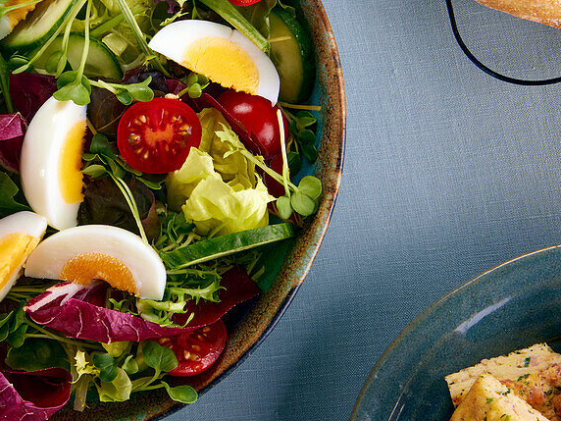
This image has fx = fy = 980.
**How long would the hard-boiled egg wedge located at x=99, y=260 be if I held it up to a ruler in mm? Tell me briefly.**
Around 48 mm long.

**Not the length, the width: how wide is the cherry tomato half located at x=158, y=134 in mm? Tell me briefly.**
That'd be about 30 mm.

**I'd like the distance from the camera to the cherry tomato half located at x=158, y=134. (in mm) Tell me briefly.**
Approximately 355 mm.

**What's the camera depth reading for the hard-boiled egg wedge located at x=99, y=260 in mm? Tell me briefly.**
358 mm from the camera.

